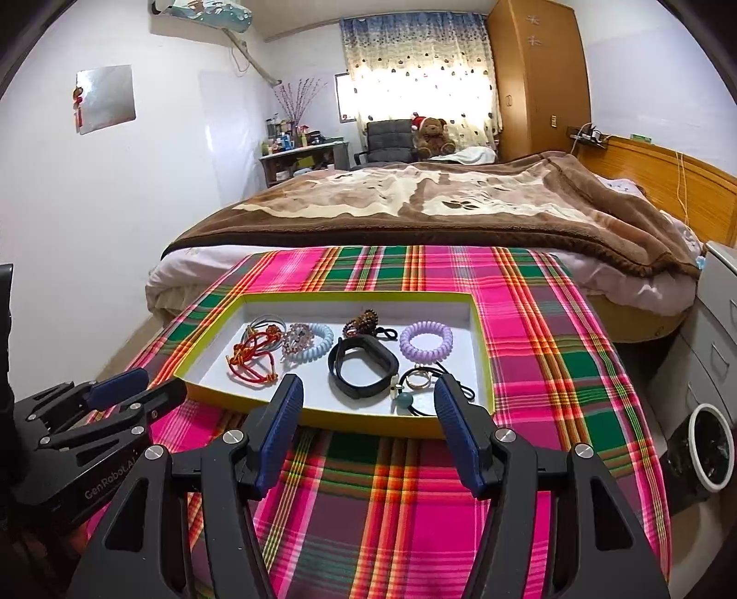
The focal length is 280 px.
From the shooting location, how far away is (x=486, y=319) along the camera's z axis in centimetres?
29.5

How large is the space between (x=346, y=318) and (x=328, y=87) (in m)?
2.809

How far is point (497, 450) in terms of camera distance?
67mm

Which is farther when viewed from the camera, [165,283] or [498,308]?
[165,283]

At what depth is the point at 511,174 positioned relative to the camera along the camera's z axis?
1.352 m

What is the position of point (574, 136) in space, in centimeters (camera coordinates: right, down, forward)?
(139.7, -116.1, 125.0)

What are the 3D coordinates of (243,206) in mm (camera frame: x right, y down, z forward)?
(-449, -376, 922)

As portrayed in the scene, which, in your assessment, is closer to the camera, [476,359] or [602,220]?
[476,359]

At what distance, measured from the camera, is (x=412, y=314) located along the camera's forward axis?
30.2 cm

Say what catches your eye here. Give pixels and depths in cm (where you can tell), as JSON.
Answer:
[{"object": "black band", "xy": [362, 367]}, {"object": "ring", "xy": [417, 383]}, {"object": "shallow yellow-rimmed tray", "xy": [323, 423], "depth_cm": 19.8}, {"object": "round bin", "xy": [710, 445]}, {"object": "purple coil tie", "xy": [426, 341]}, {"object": "red cord bracelet", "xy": [251, 357]}]

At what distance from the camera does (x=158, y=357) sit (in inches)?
11.58

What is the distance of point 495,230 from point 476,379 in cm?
42.2

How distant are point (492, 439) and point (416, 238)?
54.5 cm

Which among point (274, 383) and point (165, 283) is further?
point (165, 283)

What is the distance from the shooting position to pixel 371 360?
0.862ft

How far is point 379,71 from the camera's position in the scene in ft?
6.355

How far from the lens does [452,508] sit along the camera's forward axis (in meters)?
0.143

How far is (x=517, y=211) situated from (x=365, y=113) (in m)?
2.145
